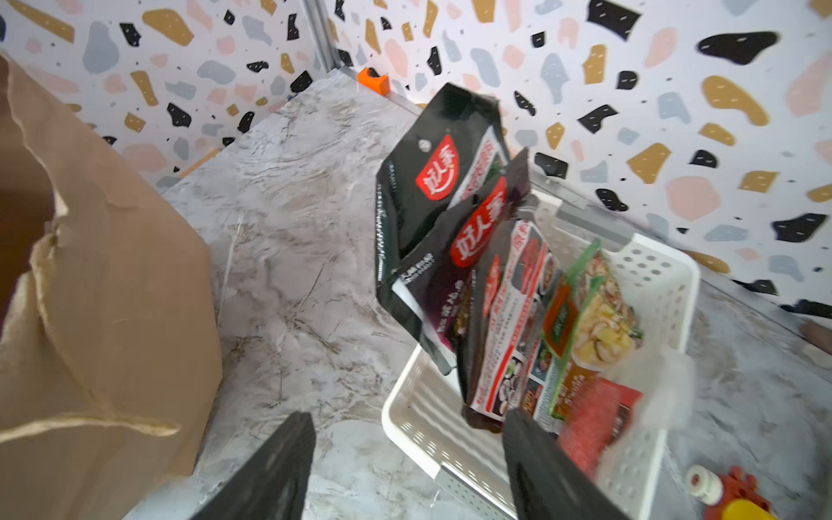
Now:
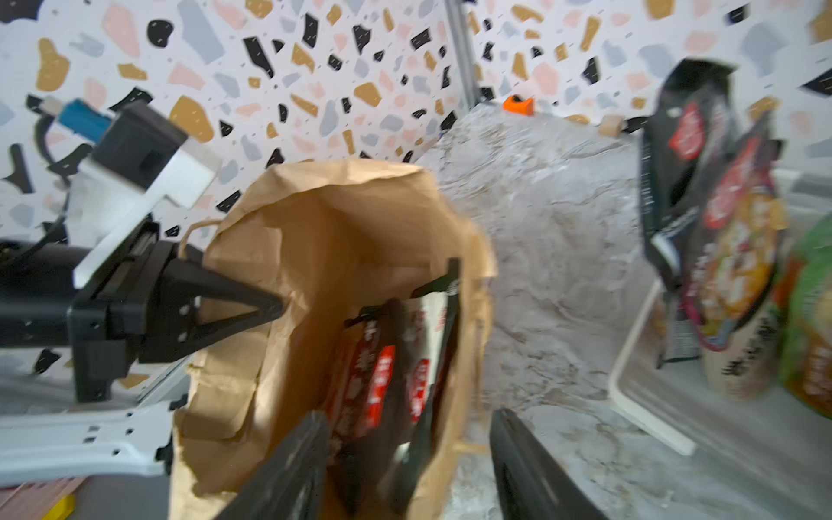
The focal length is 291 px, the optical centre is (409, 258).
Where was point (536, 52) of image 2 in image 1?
[385, 24]
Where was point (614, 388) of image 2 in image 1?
[385, 417]
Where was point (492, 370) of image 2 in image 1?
[301, 386]
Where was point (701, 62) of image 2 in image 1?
[466, 89]
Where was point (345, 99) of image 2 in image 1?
[127, 25]
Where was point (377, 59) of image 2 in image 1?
out of view
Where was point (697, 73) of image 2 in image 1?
[462, 100]
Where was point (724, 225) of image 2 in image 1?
[473, 263]
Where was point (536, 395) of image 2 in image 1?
[340, 410]
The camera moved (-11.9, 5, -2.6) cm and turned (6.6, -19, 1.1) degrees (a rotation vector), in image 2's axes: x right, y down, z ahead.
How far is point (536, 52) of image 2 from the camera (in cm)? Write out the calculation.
Same point in image 1: (385, 24)
Lens distortion: small, but non-square pixels can throw off triangulation
Depth by eye ≈ 56.2 cm
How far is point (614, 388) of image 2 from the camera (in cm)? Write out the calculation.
Same point in image 1: (385, 417)
Lens distortion: small, but non-square pixels can throw off triangulation
Depth by eye ≈ 25.9 cm
